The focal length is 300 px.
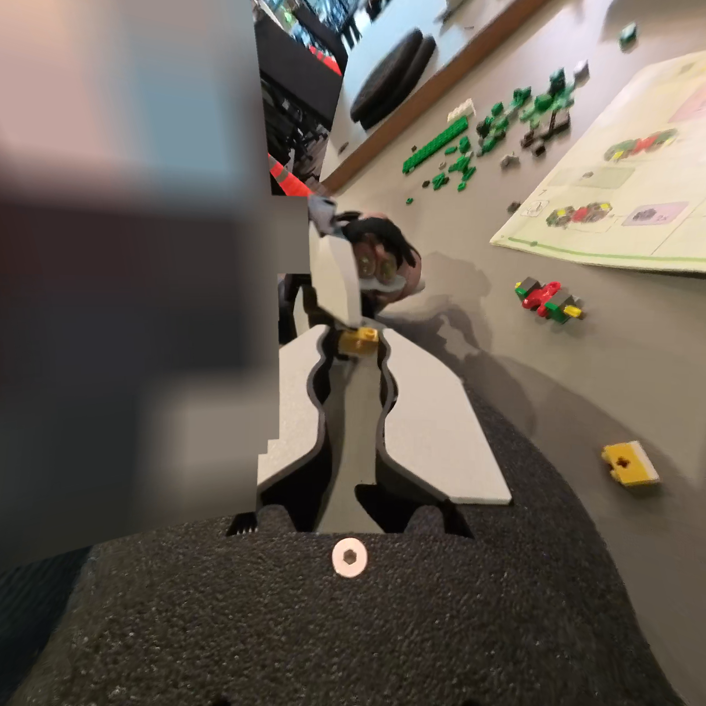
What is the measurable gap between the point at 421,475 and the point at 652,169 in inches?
10.56

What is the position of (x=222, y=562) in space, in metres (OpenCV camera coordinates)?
(-0.021, 0.034, 0.049)

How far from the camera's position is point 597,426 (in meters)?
0.154

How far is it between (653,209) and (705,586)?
196 millimetres

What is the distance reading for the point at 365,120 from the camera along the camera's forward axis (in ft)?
1.831

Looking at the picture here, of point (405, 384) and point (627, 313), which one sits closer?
point (405, 384)

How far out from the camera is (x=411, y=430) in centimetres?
7.8

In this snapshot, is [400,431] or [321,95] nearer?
[400,431]

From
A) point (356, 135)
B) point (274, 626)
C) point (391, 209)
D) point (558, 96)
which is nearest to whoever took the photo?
point (274, 626)

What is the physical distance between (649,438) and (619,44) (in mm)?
363

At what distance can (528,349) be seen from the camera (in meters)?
0.196

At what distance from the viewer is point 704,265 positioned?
14.3 cm

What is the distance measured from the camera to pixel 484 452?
0.072 meters

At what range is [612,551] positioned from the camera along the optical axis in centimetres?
13.0

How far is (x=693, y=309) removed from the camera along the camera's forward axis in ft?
0.493

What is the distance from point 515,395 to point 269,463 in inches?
6.70

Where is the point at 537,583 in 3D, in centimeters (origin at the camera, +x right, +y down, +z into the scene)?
(2.9, 3.6, 4.7)

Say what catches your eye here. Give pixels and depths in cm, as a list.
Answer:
- open instruction booklet [630,191]: 19.9 cm
- small yellow brick [359,342]: 13.2 cm
- grey table [573,382]: 17.0 cm
